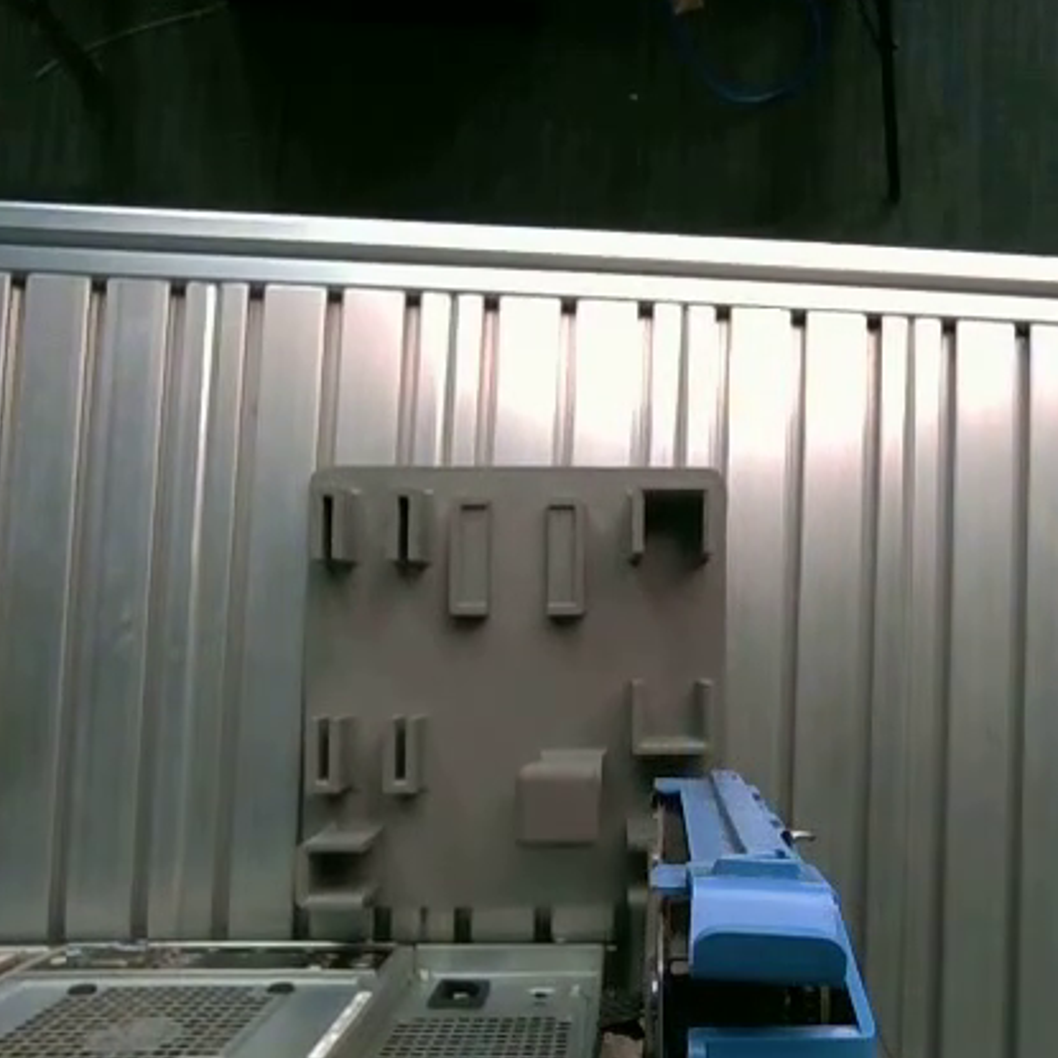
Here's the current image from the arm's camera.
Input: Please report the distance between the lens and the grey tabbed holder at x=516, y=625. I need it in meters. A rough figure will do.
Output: It's about 0.50 meters away.
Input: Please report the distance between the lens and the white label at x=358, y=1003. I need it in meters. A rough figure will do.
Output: It's about 0.40 meters away.
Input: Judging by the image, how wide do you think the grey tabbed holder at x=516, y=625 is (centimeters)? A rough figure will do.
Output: Maybe 20 centimeters.
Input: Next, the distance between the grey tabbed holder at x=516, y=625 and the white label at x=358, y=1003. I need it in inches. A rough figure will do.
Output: That's roughly 7 inches.
